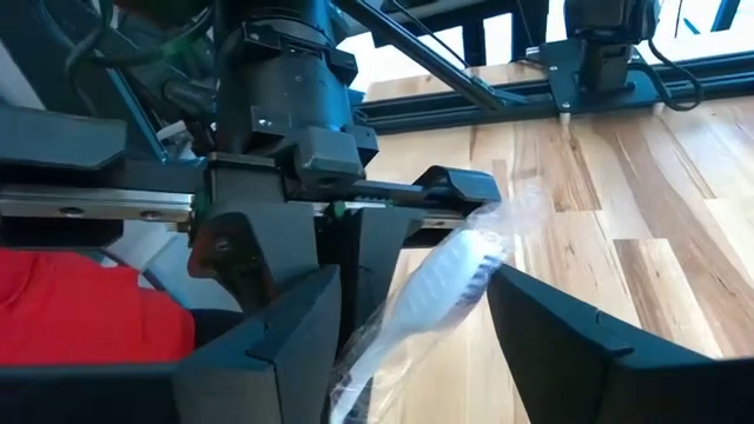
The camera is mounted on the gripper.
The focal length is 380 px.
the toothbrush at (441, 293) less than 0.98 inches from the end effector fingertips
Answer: yes
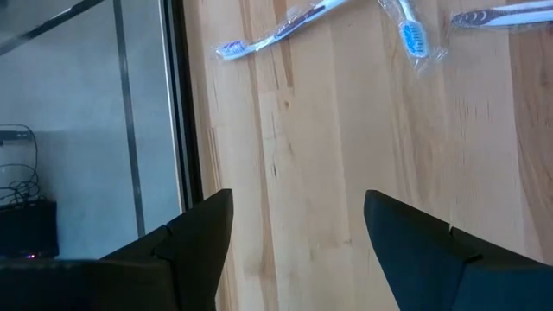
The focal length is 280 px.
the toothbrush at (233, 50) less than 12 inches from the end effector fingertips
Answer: yes
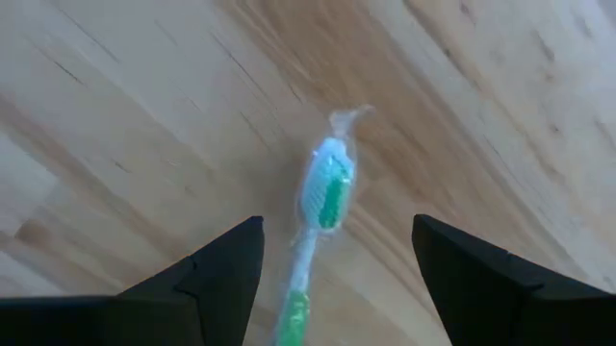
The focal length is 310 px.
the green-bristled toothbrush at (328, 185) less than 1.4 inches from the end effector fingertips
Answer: yes
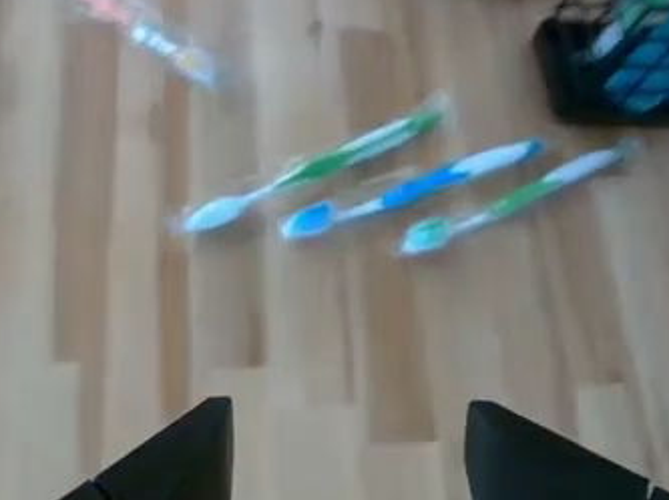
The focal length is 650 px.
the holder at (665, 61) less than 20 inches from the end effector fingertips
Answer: yes
